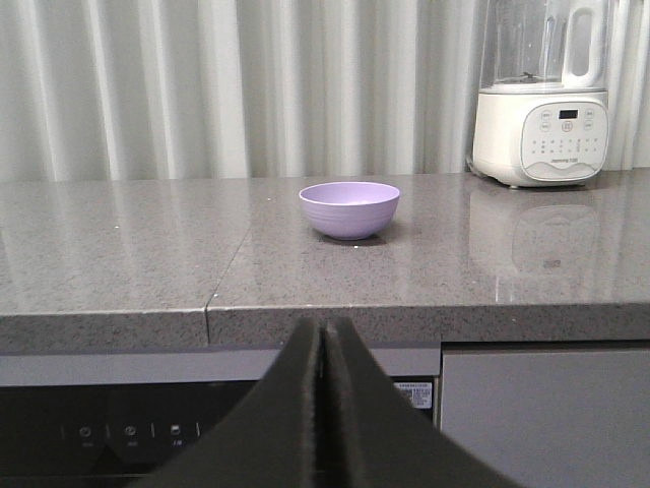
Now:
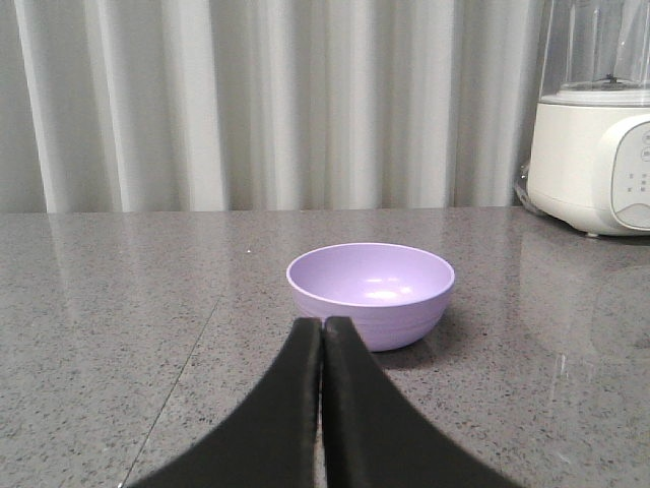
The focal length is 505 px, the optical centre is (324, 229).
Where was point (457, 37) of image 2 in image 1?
[421, 45]
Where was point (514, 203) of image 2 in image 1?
[465, 170]
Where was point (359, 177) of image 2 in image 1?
[349, 151]
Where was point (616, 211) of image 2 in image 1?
[525, 167]
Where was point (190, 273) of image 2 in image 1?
[230, 210]
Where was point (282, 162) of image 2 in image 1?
[291, 139]
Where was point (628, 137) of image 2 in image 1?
[531, 115]
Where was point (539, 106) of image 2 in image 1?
[479, 95]
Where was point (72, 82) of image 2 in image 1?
[131, 80]
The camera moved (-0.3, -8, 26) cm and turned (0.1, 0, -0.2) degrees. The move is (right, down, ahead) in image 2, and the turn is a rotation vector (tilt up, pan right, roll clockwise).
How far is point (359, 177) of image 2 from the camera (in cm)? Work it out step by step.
In image 1: (349, 151)
Lens distortion: small
Corrected for the turn = (349, 151) rotated by (-0.1, 0, 0.2) degrees = (349, 152)
Shift in y = 152 - 177 = -25 px
Pixels from centre = 152 - 229 = -77 px
Depth = (focal length * move down - pixels from centre * move ahead) / shift = (505 * (-8) - (-77) * 26) / (-25) = (-4040 - (-2002)) / (-25) = -2038 / (-25) = 81.5 cm
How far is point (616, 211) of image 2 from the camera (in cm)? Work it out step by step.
In image 1: (525, 167)
Lens distortion: small
Corrected for the turn = (525, 167) rotated by (-0.1, 0, 0.2) degrees = (525, 169)
Shift in x = 525 - 616 = -91 px
Pixels from centre = 525 - 324 = 201 px
Depth = (focal length * move right - pixels from centre * move ahead) / shift = (505 * (-0.3) - 201 * 26) / (-91) = (-151.5 - 5226) / (-91) = -5377.5 / (-91) = 59.1 cm
